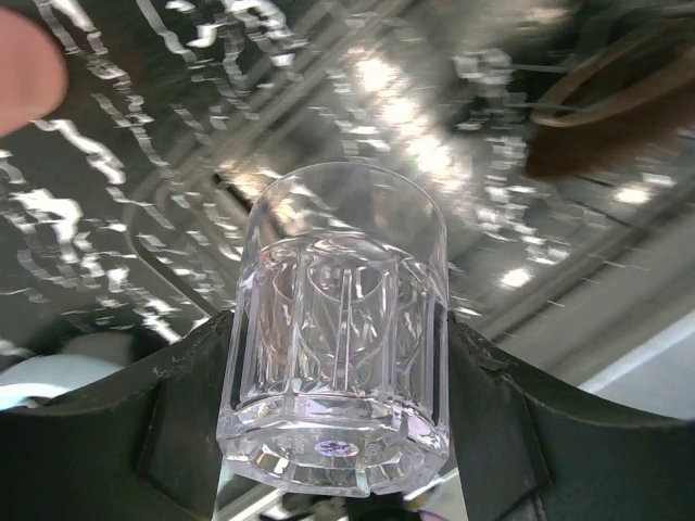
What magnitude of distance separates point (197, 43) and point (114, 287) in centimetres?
19.0

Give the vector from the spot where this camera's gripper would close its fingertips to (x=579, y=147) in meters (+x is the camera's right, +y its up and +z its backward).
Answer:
(0.123, 0.081, -0.072)

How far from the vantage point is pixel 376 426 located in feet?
0.379

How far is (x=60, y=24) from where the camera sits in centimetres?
25.0

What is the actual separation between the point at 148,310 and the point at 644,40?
427 mm

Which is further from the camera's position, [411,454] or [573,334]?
[573,334]

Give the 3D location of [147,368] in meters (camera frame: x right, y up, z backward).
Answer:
(-0.043, -0.022, -0.089)

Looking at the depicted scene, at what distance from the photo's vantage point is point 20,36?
0.229m

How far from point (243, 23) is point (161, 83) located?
0.065 metres

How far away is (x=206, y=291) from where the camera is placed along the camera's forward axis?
13.37 inches

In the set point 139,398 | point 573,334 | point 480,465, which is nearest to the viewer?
point 139,398

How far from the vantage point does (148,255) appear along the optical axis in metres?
0.319

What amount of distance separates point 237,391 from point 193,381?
0.033 meters

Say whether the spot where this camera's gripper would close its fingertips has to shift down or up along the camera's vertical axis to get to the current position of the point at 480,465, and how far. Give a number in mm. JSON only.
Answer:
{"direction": "down", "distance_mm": 27}

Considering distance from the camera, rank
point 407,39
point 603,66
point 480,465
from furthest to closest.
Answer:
point 603,66 → point 407,39 → point 480,465

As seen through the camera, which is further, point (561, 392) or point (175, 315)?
point (175, 315)

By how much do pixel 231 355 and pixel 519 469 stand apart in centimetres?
7.4

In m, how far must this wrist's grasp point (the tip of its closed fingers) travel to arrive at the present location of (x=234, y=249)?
0.201

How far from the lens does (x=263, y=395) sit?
0.113 m

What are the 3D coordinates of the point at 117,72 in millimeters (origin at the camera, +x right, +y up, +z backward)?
(-146, 122, -265)

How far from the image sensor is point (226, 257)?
33.0 cm

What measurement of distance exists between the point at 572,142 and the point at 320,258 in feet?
0.558

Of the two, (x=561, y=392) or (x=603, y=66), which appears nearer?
(x=561, y=392)

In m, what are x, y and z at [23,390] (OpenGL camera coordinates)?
(-0.227, -0.088, -0.292)

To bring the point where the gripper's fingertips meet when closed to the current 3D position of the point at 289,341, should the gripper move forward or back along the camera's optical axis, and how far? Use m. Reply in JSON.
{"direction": "back", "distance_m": 0.029}

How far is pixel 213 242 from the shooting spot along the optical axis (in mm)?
323

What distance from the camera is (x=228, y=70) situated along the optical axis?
0.897 feet
